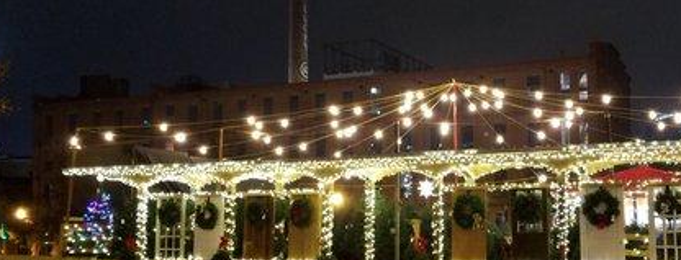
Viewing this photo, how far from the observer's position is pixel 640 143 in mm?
17161

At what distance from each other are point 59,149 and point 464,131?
30991 mm

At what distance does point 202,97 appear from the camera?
70778mm

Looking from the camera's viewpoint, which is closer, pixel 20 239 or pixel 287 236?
pixel 287 236

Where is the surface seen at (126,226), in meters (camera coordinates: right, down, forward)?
(-6.72, 3.04, 30.08)

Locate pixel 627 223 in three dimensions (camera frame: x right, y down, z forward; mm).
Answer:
(6621, 2152, 21366)

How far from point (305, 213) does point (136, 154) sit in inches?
375

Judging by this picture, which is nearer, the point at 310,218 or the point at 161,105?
the point at 310,218

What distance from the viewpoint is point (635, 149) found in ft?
56.8

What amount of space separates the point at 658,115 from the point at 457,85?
491 cm

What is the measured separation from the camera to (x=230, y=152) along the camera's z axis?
65666mm

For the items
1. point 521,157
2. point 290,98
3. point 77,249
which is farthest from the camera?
point 290,98

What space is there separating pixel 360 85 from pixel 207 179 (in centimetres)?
4178

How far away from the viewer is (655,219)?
18199 mm

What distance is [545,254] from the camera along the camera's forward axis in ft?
63.6

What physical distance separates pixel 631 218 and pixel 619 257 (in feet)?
12.0

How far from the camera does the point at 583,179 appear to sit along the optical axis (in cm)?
1956

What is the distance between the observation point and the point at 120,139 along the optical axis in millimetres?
70800

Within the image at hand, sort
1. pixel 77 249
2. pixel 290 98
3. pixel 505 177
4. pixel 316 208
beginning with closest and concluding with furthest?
pixel 316 208
pixel 77 249
pixel 505 177
pixel 290 98

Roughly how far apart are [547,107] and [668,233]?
41.6m

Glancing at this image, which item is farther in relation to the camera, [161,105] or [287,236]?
[161,105]

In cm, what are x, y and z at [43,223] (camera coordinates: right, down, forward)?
(-2004, 631, 6486)

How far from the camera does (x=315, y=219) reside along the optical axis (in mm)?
22502
